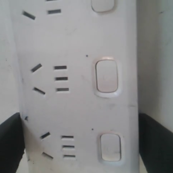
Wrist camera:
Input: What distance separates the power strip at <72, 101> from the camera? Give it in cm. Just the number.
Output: 9.1
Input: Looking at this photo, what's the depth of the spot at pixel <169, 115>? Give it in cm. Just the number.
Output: 11.1
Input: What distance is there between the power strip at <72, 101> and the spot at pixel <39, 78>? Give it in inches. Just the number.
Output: 0.8
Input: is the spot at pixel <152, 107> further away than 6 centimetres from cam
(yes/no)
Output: Yes
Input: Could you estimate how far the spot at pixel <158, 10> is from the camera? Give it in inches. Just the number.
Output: 3.8
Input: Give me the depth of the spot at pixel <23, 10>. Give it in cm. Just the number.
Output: 8.4
